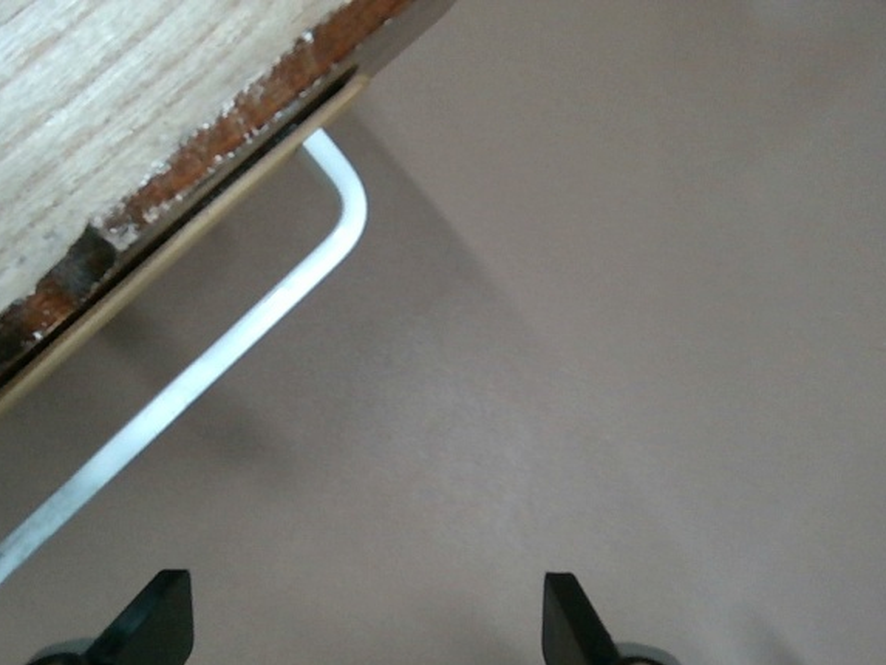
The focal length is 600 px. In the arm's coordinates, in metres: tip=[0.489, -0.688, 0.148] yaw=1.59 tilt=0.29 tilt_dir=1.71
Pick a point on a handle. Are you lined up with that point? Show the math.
Handle: at (215, 364)
Spot straight below the gripper: (302, 482)
Offset right in the image ≈ -0.038 m
Offset up in the image ≈ 0.067 m
Image right, in the arm's axes = (cos(yaw), sin(yaw)) = (cos(1.59), sin(1.59)) = (-0.019, 1.000)
Image up, in the arm's axes = (-sin(yaw), cos(yaw)) = (-1.000, -0.019)
Move = offset right × image right + offset up × image up = -0.038 × (-0.019, 1.000) + 0.067 × (-1.000, -0.019) = (-0.066, -0.039) m
New position = tip + move = (0.489, -0.688) + (-0.066, -0.039) = (0.423, -0.727) m
Distance to move = √((-0.066)² + (-0.039)²) = 0.077 m
Lined up (within 0.02 m)? 0.077 ≥ 0.02, so no
